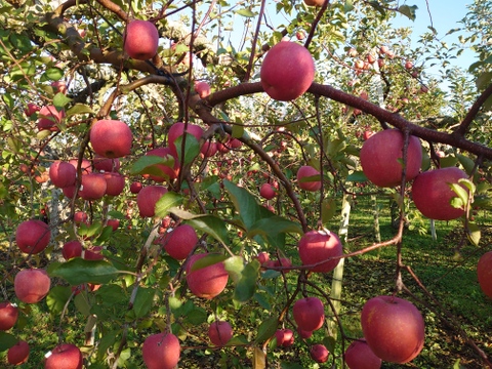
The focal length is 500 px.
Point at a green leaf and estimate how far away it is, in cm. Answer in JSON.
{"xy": [83, 271], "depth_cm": 63.9}
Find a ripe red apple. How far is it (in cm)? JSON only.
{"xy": [393, 328], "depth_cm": 64.8}
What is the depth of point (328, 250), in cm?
77.7
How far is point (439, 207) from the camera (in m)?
0.660
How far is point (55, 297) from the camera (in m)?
0.870
